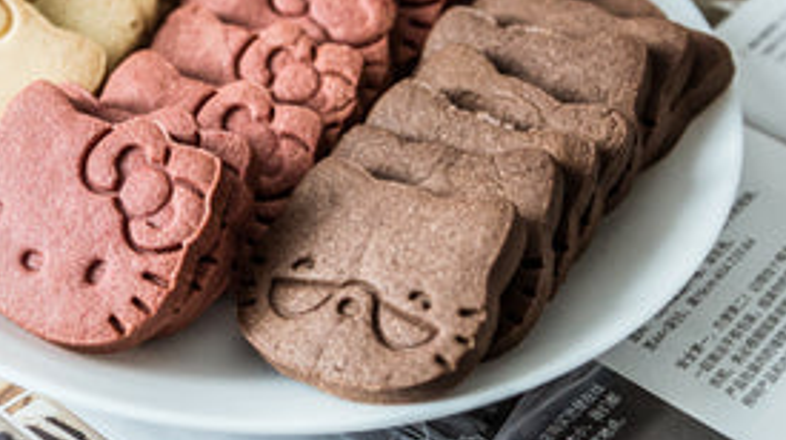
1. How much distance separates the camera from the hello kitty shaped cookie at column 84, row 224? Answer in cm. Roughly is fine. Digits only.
49
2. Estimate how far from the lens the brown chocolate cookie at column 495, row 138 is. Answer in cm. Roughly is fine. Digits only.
50
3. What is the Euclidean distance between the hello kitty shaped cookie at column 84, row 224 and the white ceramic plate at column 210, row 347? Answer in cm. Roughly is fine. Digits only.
4
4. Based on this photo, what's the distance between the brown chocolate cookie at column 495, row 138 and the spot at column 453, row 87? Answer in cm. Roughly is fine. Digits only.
2
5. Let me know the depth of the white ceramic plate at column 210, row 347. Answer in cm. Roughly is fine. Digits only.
50
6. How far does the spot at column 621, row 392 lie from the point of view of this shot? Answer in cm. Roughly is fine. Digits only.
52
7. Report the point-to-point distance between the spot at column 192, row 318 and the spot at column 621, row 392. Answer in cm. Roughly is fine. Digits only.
10
